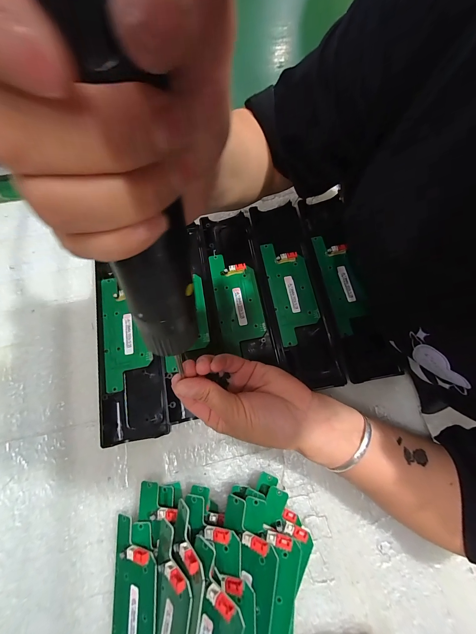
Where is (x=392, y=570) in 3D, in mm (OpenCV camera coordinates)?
(151, 249, 252)

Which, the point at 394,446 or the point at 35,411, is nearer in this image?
the point at 394,446

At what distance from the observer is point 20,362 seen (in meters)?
0.305

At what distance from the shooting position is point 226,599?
0.186 metres

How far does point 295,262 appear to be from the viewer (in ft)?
1.102

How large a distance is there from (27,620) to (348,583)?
1.004 ft

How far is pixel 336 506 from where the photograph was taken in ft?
0.876

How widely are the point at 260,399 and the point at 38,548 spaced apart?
0.901 feet

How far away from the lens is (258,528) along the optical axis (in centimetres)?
23.2

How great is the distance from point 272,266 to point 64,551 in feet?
1.242

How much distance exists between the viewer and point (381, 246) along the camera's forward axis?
32.3 centimetres

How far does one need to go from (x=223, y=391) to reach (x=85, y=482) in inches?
7.95

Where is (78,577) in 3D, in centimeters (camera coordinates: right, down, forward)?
(-15.5, 25.3, 25.0)

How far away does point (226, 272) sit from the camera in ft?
1.073

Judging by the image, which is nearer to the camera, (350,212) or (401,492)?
(401,492)

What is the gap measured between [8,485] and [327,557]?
1.101ft

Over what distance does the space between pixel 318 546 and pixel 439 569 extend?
11.8cm

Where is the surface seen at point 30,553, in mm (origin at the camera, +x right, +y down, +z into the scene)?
(-205, 233, 254)

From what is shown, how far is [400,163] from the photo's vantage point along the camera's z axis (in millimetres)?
290

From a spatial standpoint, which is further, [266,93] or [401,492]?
[266,93]

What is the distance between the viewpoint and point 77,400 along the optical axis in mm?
294
